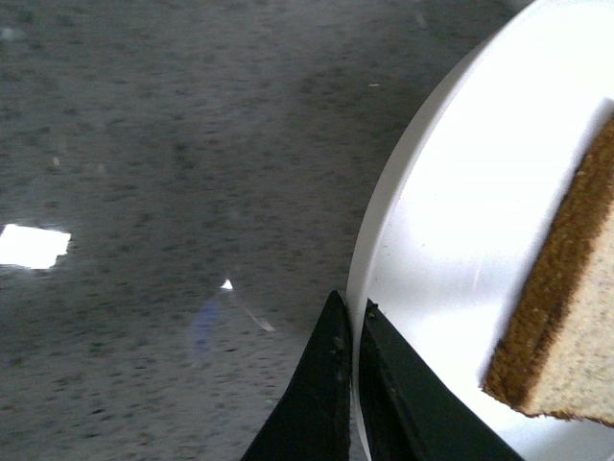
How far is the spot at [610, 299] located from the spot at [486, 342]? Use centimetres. 4.4 cm
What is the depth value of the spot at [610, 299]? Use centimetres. 13.1 cm
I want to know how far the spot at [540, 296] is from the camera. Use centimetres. 13.5 cm
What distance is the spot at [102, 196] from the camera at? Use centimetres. 11.2 cm
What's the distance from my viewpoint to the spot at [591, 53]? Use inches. 4.7 in
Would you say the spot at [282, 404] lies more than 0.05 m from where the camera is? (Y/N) Y
